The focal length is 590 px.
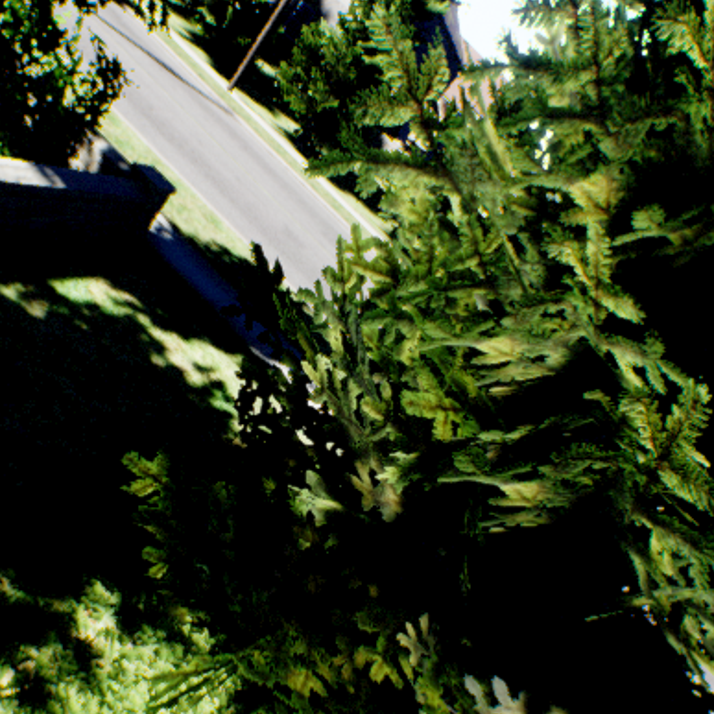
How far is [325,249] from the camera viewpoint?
50.7ft

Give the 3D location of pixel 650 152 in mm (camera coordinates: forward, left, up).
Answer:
(2362, -1035, 714)

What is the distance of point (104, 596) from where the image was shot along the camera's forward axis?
3.60 m

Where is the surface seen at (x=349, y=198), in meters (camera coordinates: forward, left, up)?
(24.62, 0.46, 6.16)

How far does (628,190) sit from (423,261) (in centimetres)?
89

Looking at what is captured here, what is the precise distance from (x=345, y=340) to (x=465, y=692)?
2.18 m

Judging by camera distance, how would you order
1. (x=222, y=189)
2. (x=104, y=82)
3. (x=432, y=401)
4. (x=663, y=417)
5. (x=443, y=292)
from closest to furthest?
(x=432, y=401), (x=443, y=292), (x=663, y=417), (x=104, y=82), (x=222, y=189)

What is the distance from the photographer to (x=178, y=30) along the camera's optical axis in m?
24.5

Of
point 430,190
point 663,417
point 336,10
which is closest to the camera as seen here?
point 663,417

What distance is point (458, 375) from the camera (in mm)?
2902

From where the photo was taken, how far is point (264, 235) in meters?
12.7

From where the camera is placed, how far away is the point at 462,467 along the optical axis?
2.19m

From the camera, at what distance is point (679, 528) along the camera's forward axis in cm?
183

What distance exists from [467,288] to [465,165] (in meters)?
0.58

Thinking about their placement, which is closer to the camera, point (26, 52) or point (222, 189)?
point (26, 52)

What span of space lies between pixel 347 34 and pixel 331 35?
28.4 inches

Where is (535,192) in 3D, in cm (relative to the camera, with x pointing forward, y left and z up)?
(282, -77, 70)

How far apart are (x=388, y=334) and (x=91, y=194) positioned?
15.8ft

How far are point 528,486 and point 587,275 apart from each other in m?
0.80

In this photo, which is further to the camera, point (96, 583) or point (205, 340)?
point (205, 340)

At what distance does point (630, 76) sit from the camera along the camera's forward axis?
300 centimetres

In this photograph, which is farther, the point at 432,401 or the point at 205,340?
the point at 205,340

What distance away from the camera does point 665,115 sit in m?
2.25
